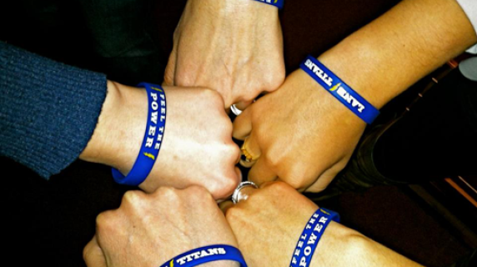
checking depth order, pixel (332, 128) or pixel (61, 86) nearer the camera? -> pixel (61, 86)
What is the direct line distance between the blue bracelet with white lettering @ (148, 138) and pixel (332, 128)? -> 13.5 centimeters
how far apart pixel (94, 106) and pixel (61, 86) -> 2.4 centimeters
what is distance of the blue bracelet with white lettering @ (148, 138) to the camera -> 33.4 centimeters
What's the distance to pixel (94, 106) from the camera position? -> 32.4 centimeters
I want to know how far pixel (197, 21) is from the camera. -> 39.0 centimeters
